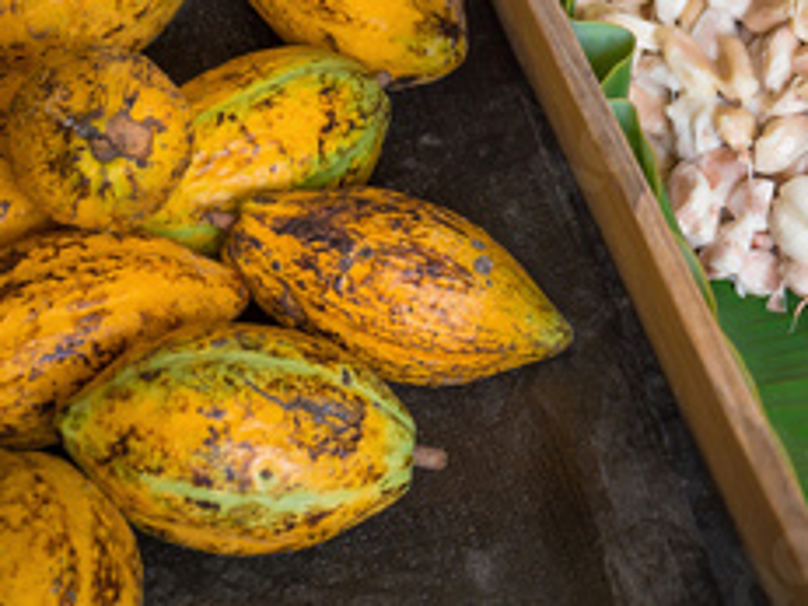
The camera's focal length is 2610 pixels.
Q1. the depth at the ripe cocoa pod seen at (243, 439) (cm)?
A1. 113.5cm.

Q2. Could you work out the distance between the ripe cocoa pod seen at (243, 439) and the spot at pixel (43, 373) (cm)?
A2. 10.3cm.

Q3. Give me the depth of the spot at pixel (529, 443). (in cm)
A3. 126.6cm.

